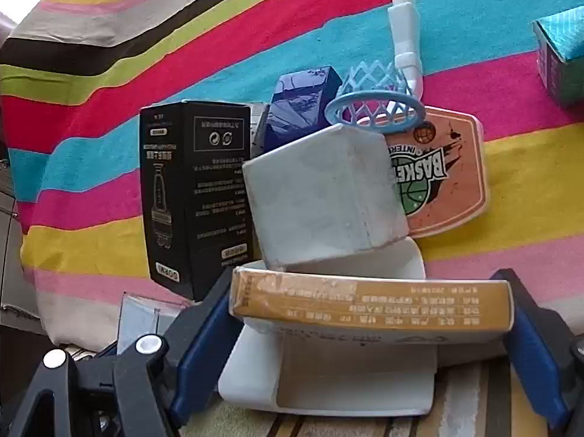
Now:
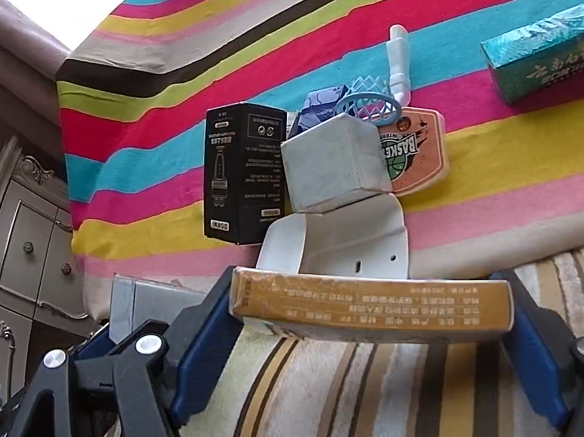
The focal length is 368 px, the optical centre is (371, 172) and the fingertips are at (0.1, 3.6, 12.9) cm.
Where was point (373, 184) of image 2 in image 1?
[386, 234]
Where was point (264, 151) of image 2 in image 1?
[220, 169]
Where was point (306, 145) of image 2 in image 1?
[282, 172]
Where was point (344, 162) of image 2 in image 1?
[343, 202]
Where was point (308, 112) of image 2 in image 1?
[279, 99]
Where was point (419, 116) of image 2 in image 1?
[449, 122]
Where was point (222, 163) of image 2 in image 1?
[162, 188]
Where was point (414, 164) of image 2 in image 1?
[440, 195]
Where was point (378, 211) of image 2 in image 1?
[389, 261]
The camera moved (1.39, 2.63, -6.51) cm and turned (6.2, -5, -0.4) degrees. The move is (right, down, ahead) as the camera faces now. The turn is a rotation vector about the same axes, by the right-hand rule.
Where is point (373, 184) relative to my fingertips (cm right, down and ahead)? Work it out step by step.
In image 1: (386, 234)
Lens distortion: small
With the camera's turn undone = (386, 234) rotated by (-6.2, 5, 0.4) degrees = (419, 277)
Shift in y = 277 - 184 = 93 px
Pixels from centre = 277 - 172 = 105 px
Depth = (focal length * move down - pixels from centre * move ahead) / shift = (368 * 2.63 - 105 * (-6.51)) / 93 = (967.84 - (-683.55)) / 93 = 1651.39 / 93 = 17.8 cm
Right of the camera = (x - centre x) * depth / focal length = (373 - 371) * 17.8 / 368 = 0.1 cm
Down from the camera = (y - centre y) * depth / focal length = (184 - 172) * 17.8 / 368 = 0.6 cm
From the fingertips = (right, down, depth) - fingertips = (0.1, 0.6, 17.8) - (0.1, 3.6, 12.9) = (0.0, -3.0, 4.9) cm
Between the fingers? no
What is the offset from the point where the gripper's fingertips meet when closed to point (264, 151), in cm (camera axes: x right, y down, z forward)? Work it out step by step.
In image 1: (220, 169)
Lens distortion: small
With the camera's turn undone = (220, 169) rotated by (-6.2, 5, 0.4) degrees = (256, 208)
Shift in y = 208 - 151 = 57 px
Pixels from centre = 208 - 172 = 36 px
Depth = (focal length * move down - pixels from centre * move ahead) / shift = (368 * 2.63 - 36 * (-6.51)) / 57 = (967.84 - (-234.36)) / 57 = 1202.2 / 57 = 21.1 cm
Right of the camera ≈ -6.3 cm
Down from the camera ≈ -1.2 cm
From the fingertips = (right, down, depth) - fingertips = (-6.3, -1.2, 21.1) - (0.1, 3.6, 12.9) = (-6.4, -4.8, 8.2) cm
Between the fingers? no
